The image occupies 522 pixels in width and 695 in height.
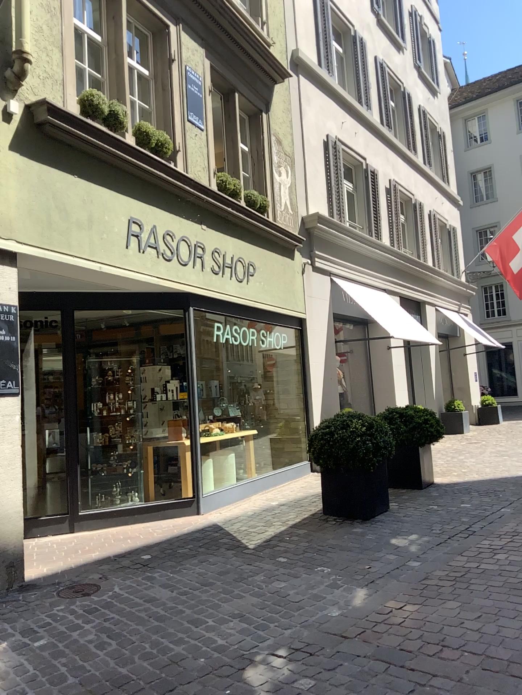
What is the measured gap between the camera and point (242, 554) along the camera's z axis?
14.9 ft

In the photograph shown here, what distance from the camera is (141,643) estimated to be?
3.09 m

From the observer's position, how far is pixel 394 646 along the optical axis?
2.84 meters

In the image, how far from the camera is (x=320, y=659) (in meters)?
2.79

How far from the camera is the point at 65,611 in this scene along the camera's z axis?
3.53 m

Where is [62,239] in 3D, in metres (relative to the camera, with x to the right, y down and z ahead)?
(-1.59, -0.85, 4.62)

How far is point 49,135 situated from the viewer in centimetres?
465

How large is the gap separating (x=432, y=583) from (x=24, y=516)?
304 cm

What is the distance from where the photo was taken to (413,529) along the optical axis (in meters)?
4.98

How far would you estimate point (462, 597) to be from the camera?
134 inches

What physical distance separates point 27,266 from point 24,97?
1.35 m

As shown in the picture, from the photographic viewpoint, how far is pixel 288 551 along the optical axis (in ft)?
15.0

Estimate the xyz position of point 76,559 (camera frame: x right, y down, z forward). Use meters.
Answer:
(-1.44, 1.66, 4.50)

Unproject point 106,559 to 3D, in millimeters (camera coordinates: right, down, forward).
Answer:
(-1224, 1680, 4543)
